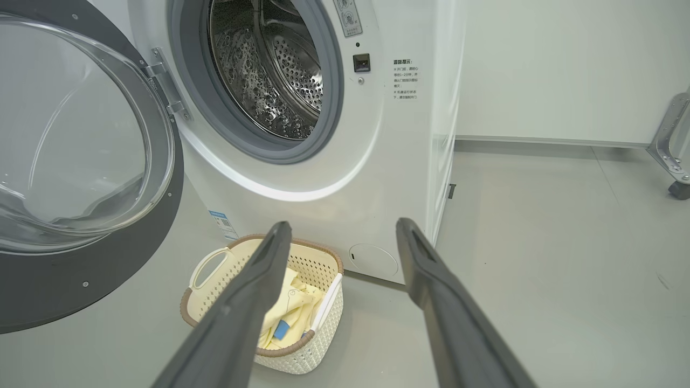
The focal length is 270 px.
point (165, 304) compared to point (364, 343), nearer	Point (364, 343)
nearer the camera, point (186, 223) or point (542, 191)	Point (542, 191)
range point (503, 191) to point (542, 191)	10.4 centimeters
point (248, 188) distance from viewpoint	58.3 centimeters
